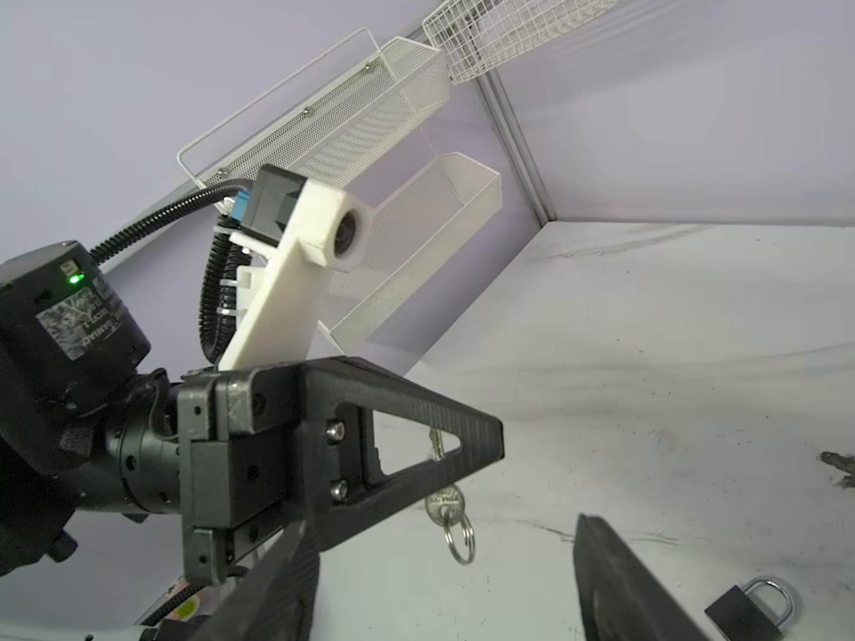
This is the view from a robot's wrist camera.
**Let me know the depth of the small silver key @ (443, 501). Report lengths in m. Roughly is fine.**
0.17 meters

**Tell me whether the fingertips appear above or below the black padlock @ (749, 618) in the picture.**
above

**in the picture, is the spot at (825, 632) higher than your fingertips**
no

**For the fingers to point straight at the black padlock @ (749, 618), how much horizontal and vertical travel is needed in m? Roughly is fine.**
right 0.20 meters, down 0.21 meters

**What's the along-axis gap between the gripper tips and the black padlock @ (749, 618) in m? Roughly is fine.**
0.09 meters

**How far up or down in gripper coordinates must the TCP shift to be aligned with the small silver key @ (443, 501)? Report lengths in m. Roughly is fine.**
down 0.05 meters

